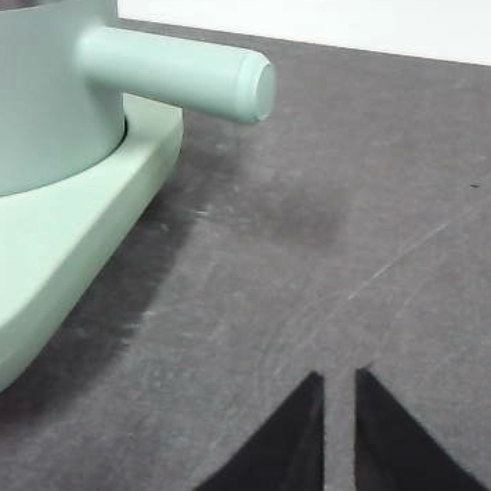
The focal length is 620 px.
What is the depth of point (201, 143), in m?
0.466
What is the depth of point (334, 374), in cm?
28.6
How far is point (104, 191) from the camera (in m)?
0.290
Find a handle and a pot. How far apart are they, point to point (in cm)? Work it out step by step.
Handle: at (217, 79), depth ≈ 26.2 cm
Pot: at (11, 58), depth ≈ 25.1 cm
Offset in the image plane ≈ 8.1 cm
Depth offset = 26.2 - 25.1 = 1.1 cm
Straight-line distance = sqrt(offset in the image plane^2 + depth offset^2) = sqrt(8.1^2 + 1.1^2) = 8.2 cm
